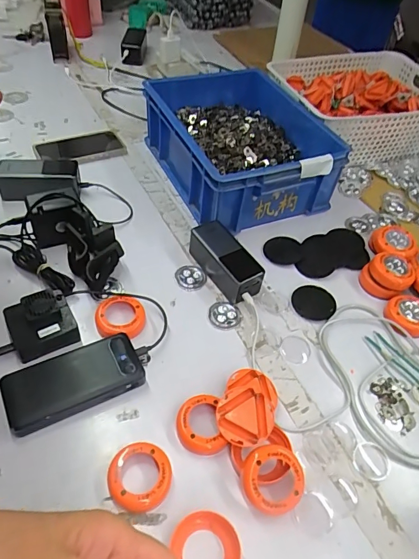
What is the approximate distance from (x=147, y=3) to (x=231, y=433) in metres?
1.612

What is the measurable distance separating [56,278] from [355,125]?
0.632 m

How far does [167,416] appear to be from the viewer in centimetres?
50.3

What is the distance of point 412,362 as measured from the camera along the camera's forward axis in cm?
58.6

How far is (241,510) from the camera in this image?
0.447m

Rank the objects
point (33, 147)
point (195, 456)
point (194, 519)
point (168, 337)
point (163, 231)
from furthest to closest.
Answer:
point (33, 147)
point (163, 231)
point (168, 337)
point (195, 456)
point (194, 519)

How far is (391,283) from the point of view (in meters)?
0.654

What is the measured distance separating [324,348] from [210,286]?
192 mm

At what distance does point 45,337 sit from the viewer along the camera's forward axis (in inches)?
20.82

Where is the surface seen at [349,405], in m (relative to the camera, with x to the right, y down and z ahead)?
(0.178, 0.160, 0.536)

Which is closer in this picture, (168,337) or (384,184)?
(168,337)

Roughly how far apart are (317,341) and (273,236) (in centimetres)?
21.8

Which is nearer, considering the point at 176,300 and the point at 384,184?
the point at 176,300

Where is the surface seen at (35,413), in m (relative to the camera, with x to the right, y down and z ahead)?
(-0.195, 0.150, 0.472)

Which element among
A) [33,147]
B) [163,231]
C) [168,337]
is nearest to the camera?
[168,337]

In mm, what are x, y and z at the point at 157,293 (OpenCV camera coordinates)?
(-77, 21, 629)

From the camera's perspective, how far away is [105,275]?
62.2 centimetres

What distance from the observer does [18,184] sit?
714 millimetres

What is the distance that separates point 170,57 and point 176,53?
0.025 meters

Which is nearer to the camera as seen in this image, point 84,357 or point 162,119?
point 84,357

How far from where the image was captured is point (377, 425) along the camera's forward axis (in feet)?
1.730

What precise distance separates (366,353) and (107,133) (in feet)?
2.232

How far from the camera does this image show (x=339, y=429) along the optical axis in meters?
0.512
